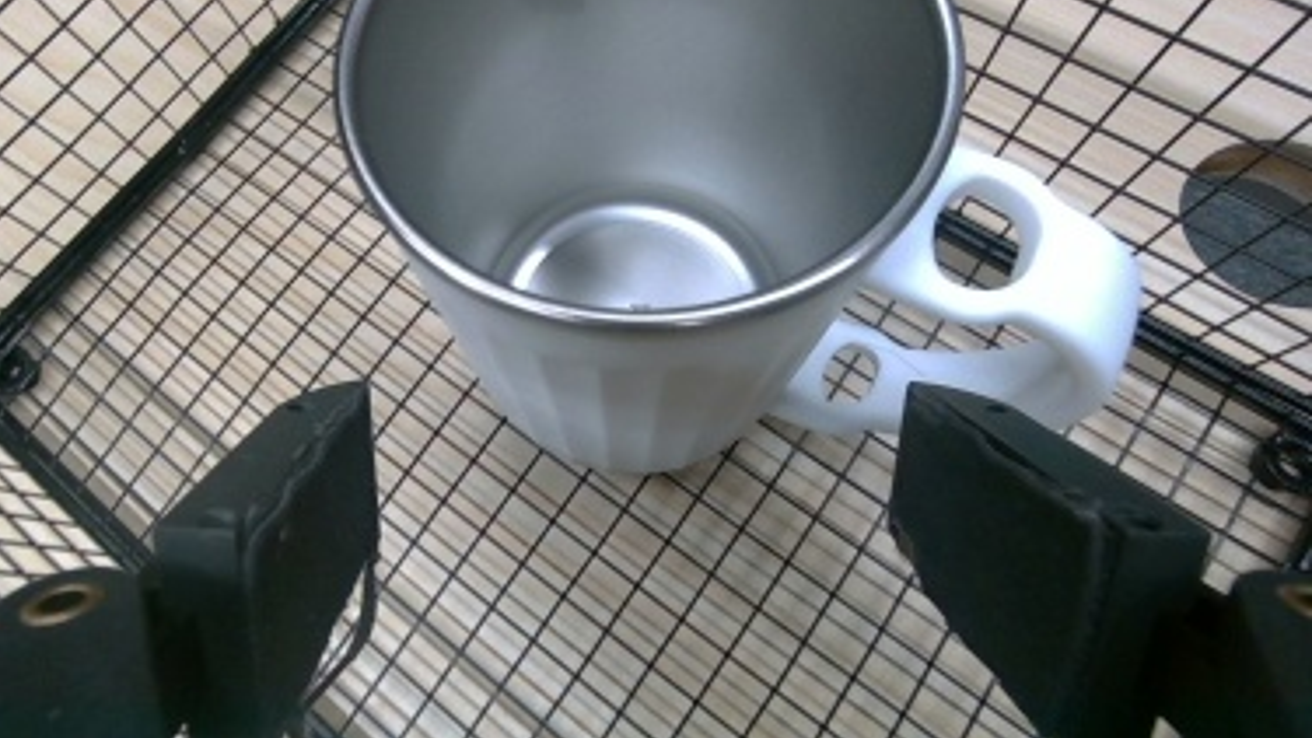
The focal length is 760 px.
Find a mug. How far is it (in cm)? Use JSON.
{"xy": [659, 159], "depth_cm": 17.6}
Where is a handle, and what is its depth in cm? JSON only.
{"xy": [1068, 299], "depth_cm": 10.2}
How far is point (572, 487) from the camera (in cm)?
19.9
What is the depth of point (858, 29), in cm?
12.1
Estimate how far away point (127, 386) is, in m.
0.224
